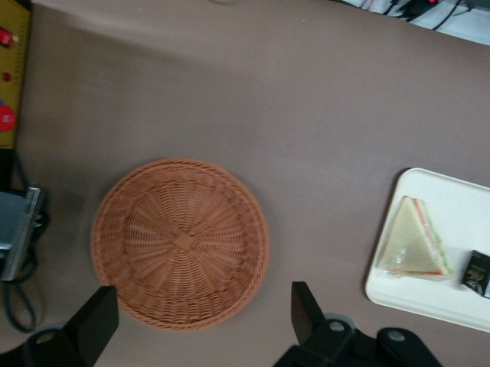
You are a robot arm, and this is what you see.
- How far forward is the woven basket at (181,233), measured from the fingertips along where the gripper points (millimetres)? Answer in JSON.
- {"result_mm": 358}
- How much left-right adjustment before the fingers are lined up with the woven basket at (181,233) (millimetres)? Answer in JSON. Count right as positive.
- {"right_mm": -104}
